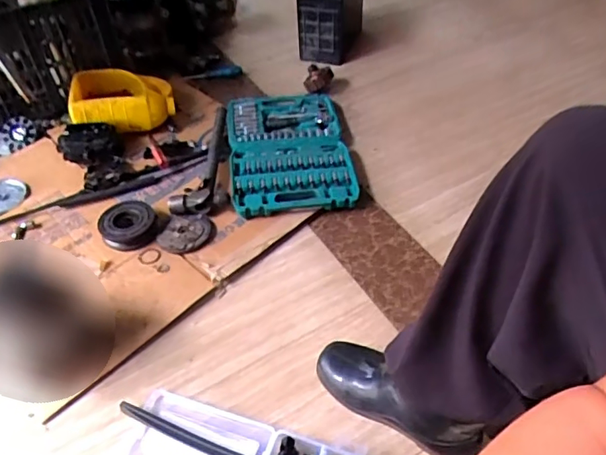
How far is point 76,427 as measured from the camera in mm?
759

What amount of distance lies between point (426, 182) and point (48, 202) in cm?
78.4

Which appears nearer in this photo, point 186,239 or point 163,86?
point 186,239

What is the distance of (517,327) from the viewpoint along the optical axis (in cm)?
43.6

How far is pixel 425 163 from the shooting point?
3.882 feet

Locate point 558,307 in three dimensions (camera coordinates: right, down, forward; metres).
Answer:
(0.200, 0.063, 0.410)

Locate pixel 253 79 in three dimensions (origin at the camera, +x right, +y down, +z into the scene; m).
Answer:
(-0.128, -0.380, 1.340)

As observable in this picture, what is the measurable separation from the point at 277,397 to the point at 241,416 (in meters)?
0.059

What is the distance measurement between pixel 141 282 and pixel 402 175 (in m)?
0.588

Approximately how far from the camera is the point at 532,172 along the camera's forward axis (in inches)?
16.03

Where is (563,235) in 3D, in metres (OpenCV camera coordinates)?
(0.188, 0.006, 0.377)

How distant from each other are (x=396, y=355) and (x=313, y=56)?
1043 millimetres

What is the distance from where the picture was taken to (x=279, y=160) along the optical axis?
109.1 centimetres

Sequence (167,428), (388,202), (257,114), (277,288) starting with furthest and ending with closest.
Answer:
(257,114) → (388,202) → (277,288) → (167,428)

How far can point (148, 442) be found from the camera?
2.368 ft

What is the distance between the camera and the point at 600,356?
0.421 meters

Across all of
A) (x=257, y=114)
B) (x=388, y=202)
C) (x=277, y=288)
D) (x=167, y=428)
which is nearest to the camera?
(x=167, y=428)

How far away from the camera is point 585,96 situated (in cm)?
145.3

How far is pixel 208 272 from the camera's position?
2.992 feet

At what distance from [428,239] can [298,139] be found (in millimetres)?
348

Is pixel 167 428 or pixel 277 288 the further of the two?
pixel 277 288

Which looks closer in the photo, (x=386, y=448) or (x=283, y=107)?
(x=386, y=448)

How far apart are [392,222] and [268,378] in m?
0.401
